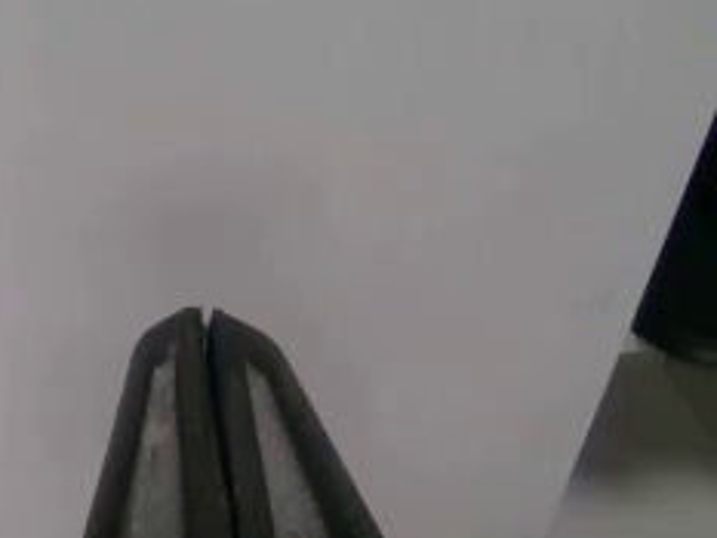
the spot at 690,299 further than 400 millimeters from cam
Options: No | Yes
Yes

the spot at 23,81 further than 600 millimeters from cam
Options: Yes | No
No

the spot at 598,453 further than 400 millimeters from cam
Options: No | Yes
Yes

